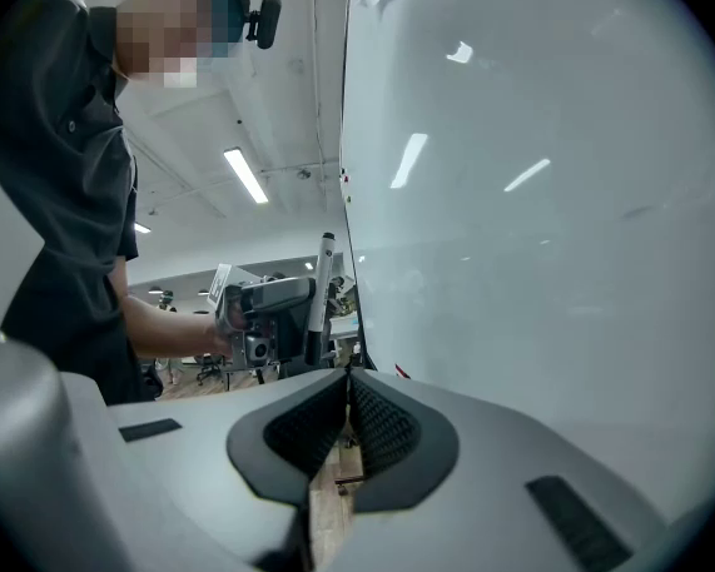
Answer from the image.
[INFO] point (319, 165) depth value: 237.8 centimeters
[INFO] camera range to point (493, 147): 7.8 centimeters
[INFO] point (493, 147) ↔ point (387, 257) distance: 26.1 centimeters
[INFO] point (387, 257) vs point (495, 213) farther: Point (387, 257)
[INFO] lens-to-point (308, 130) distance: 184.2 centimeters
